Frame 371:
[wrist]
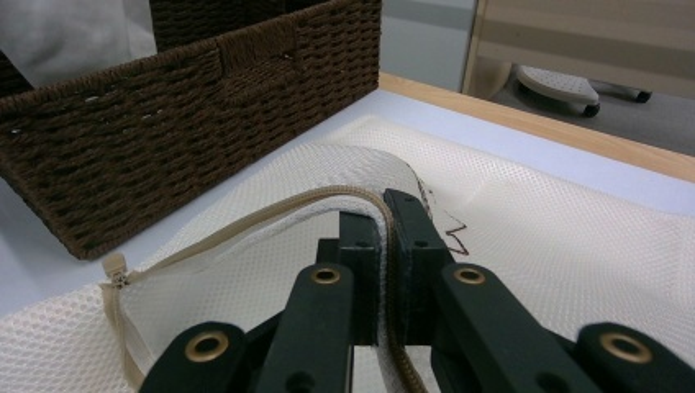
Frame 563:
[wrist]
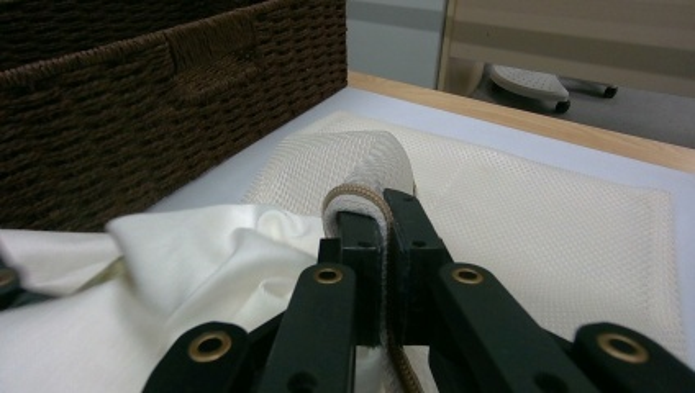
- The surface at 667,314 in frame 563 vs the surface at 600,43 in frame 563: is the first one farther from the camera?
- No.
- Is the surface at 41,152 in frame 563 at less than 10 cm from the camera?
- No.
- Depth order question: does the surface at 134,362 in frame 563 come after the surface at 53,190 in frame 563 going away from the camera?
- No.
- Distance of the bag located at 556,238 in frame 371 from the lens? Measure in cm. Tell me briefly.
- It's roughly 25.8 cm from the lens.
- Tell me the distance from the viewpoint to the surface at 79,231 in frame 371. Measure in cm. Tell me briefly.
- Estimated at 24.3 cm.
